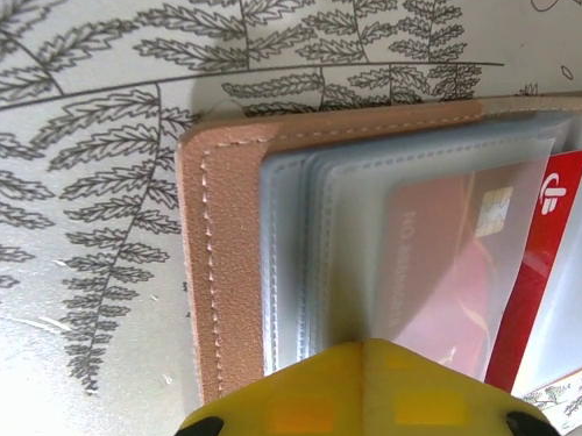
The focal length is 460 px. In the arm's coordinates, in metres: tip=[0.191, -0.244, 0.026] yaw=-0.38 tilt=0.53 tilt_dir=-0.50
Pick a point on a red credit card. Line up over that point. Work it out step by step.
Red credit card: pixel (546, 256)
Spot straight below the gripper: (334, 323)
Gap right in the image ≈ 0.056 m
Gap up in the image ≈ 0.004 m
Image right, in the arm's axes = (cos(yaw), sin(yaw)) = (cos(-0.38), sin(-0.38)) = (0.929, -0.371)
Image up, in the arm's axes = (-sin(yaw), cos(yaw)) = (0.371, 0.929)
Move = gap right × image right + gap up × image up = 0.056 × (0.929, -0.371) + 0.004 × (0.371, 0.929) = (0.054, -0.017) m
Target = tip + move = (0.191, -0.244) + (0.054, -0.017) = (0.245, -0.261) m
Distance to move = √(0.054² + (-0.017)²) = 0.057 m
Lined up to begin with (within 0.02 m)? 0.057 ≥ 0.02, so no
